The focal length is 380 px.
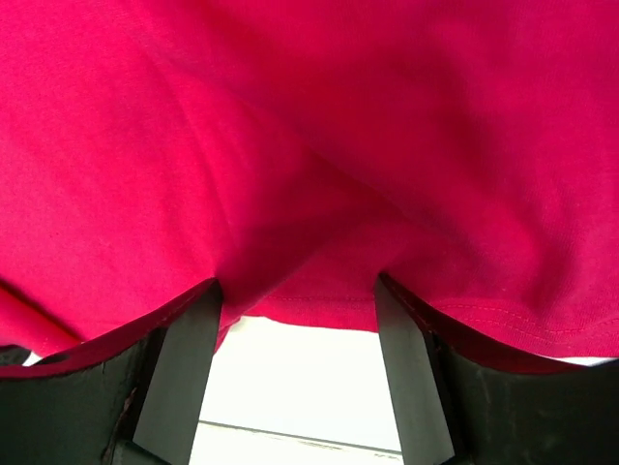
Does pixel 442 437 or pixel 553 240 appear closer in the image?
pixel 442 437

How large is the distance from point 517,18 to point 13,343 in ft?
0.994

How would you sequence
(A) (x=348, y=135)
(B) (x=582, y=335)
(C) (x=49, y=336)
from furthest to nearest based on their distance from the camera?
(C) (x=49, y=336) > (B) (x=582, y=335) > (A) (x=348, y=135)

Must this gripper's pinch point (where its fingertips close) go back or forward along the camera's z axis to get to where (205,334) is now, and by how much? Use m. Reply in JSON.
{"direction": "back", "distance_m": 0.023}

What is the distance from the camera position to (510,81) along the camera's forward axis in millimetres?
90

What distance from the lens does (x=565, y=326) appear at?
134 millimetres

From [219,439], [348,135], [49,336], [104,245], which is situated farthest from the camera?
[219,439]

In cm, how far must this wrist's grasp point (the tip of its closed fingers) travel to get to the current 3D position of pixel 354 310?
2.7

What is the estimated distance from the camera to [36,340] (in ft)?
0.757

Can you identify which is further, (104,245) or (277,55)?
(104,245)

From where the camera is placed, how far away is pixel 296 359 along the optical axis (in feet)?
0.686

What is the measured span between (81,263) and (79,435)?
5.79 inches

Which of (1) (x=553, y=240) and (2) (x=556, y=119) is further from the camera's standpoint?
(1) (x=553, y=240)

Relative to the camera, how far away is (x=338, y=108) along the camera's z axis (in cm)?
10.1

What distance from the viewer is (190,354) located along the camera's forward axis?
11.1 cm

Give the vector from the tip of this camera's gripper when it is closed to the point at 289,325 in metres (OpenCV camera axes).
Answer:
(-0.005, 0.025, 0.038)

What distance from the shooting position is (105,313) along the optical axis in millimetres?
210

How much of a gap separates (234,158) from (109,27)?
48 millimetres

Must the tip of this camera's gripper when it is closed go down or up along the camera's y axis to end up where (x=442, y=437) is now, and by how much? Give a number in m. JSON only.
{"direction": "down", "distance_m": 0.021}

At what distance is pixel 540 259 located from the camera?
0.121m

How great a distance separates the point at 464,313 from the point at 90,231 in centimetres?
16.1

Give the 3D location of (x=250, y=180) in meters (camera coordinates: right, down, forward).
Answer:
(-0.020, -0.018, 0.124)

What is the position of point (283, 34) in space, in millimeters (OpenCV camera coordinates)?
(-7, -49, 92)

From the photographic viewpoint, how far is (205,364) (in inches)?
4.99

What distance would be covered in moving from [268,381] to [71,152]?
166 millimetres

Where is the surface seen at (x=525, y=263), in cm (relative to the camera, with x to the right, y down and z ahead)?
(6.9, 0.9, 12.3)

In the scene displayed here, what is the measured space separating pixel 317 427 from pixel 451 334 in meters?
0.216
